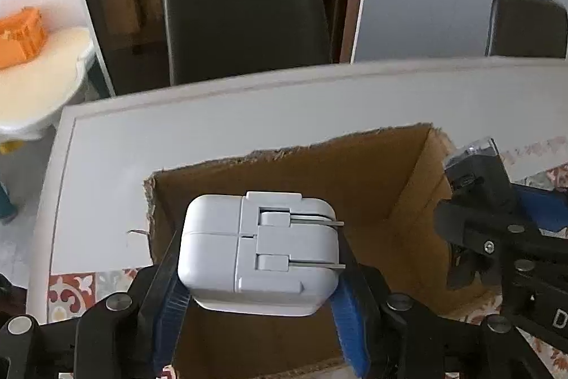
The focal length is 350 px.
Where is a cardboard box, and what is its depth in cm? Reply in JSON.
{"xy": [382, 182], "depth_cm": 29.4}
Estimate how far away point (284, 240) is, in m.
0.09
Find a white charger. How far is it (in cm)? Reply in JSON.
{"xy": [263, 253], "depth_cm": 8.6}
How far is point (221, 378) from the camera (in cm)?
26.3
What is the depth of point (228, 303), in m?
0.09
